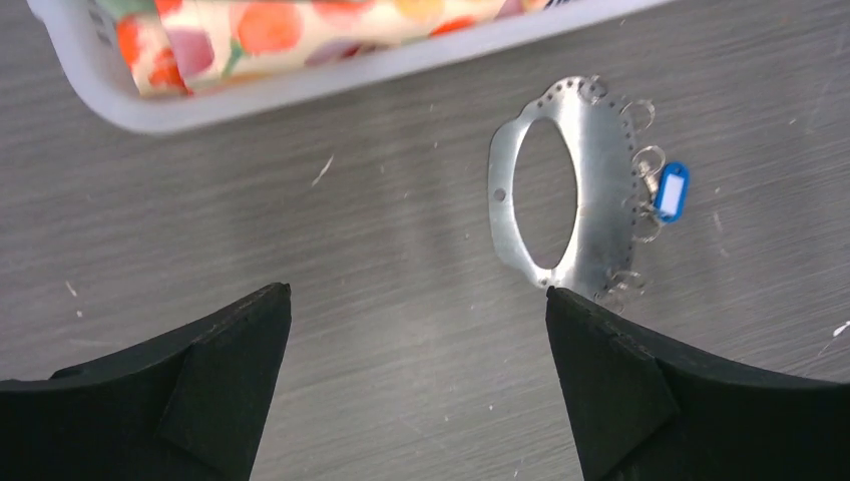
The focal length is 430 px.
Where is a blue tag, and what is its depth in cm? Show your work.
Pixel: (668, 204)
Edge pixels: (665, 222), (678, 162)
Span in the image = sqrt((678 - 665)**2 + (222 - 162)**2) = 61 px
Physical span ~ 4.8 cm
Distance = focal length * physical span / span in the image = 430 * 4.8 / 61 = 33.8 cm
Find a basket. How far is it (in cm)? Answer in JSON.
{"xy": [80, 29], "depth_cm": 18.6}
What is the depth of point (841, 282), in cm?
35.9
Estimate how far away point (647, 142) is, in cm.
33.5
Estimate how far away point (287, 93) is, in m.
0.206
